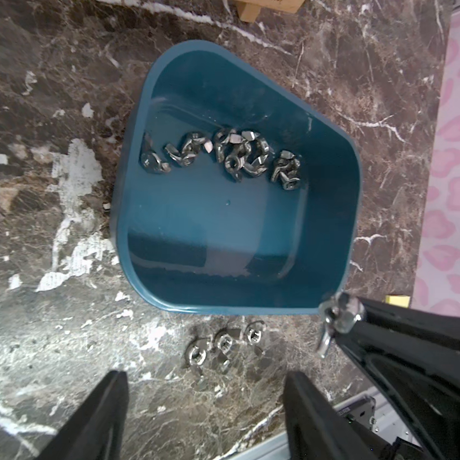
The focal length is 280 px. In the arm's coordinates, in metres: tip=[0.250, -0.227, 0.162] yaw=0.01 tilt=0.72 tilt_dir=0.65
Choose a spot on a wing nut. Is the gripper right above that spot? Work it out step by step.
Wing nut: pixel (338, 318)
Spot straight below the gripper: (95, 287)
Gap right in the image ≈ 0.061 m
Gap up in the image ≈ 0.012 m, after correcting for the viewing angle (in raw pixels, the point is below the landing spot)
Image right, in the arm's axes = (cos(yaw), sin(yaw)) = (cos(0.01), sin(0.01)) = (1.000, 0.010)
Image up, in the arm's axes = (-sin(yaw), cos(yaw)) = (-0.010, 1.000)
Move = gap right · image right + gap up · image up = 0.061 · (1.000, 0.010) + 0.012 · (-0.010, 1.000) = (0.061, 0.013) m
Target = tip + move = (0.250, -0.227) + (0.061, 0.013) = (0.311, -0.214) m
Distance to move = √(0.061² + 0.013²) = 0.062 m
Lined up (within 0.02 m)? 0.062 ≥ 0.02, so no
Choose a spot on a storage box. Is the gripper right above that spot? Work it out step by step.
Storage box: pixel (204, 242)
Spot straight below the gripper: (95, 287)
Gap right in the image ≈ 0.096 m
Gap up in the image ≈ 0.028 m
Image right, in the arm's axes = (cos(yaw), sin(yaw)) = (cos(0.01), sin(0.01)) = (1.000, 0.010)
Image up, in the arm's axes = (-sin(yaw), cos(yaw)) = (-0.010, 1.000)
Move = gap right · image right + gap up · image up = 0.096 · (1.000, 0.010) + 0.028 · (-0.010, 1.000) = (0.096, 0.029) m
Target = tip + move = (0.250, -0.227) + (0.096, 0.029) = (0.346, -0.198) m
Distance to move = √(0.096² + 0.029²) = 0.100 m
Lined up (within 0.02 m)? 0.100 ≥ 0.02, so no
